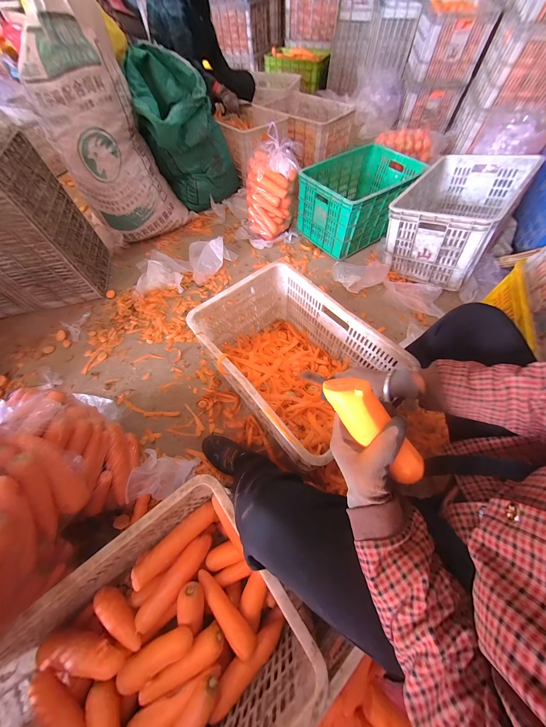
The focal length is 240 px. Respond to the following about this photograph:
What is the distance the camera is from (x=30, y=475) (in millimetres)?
400

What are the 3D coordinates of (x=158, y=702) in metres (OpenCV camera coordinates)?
(-0.209, 0.620, 0.430)

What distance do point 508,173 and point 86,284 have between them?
1.78 m

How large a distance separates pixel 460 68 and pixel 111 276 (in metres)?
2.40

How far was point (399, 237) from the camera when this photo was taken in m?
0.93

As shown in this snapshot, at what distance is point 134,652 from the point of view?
0.45 metres

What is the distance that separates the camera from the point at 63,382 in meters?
0.85

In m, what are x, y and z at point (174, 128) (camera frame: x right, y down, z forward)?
(-0.406, -0.968, 0.969)

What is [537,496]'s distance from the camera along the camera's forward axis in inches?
8.88

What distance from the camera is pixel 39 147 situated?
150.4cm

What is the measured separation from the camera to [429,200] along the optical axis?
1121 mm

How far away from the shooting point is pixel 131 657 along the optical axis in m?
0.44

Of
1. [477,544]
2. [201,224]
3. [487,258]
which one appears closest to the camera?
[477,544]

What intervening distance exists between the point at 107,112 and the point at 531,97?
1.97 m

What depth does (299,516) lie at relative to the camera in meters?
0.31

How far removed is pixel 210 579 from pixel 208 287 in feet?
3.29

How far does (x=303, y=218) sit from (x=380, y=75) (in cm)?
169.5

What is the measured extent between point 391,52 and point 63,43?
2.19 meters

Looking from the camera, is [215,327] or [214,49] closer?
[215,327]

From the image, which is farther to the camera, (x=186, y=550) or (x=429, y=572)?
(x=186, y=550)

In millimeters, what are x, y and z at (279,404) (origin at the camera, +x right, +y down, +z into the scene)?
(20, 118, 683)

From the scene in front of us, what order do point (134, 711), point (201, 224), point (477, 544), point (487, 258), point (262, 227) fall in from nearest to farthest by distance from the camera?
point (477, 544)
point (134, 711)
point (487, 258)
point (262, 227)
point (201, 224)

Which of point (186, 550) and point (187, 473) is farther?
point (187, 473)
